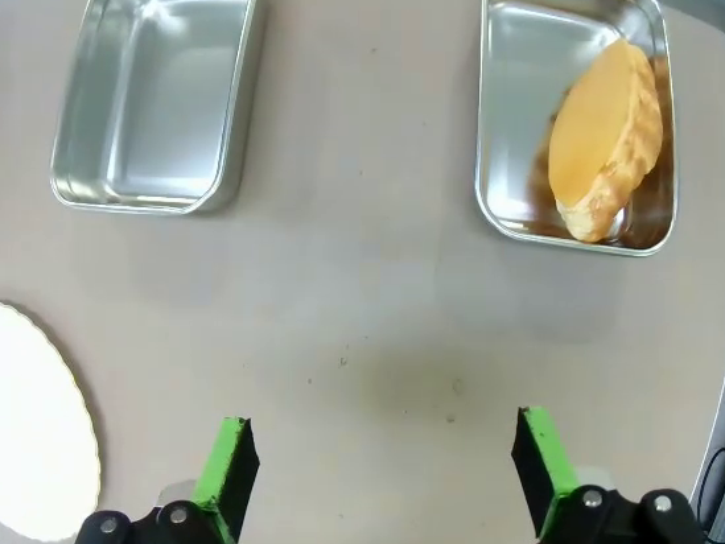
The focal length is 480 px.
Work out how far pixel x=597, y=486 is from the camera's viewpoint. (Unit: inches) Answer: Around 3.7 in.
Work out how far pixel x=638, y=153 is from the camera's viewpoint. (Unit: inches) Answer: Roughly 8.9 in.
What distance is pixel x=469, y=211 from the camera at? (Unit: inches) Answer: 11.8 in from the camera.
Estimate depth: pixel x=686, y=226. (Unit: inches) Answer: Depth: 11.4 in.
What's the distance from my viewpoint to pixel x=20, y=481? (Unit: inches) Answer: Somewhere near 12.6 in.
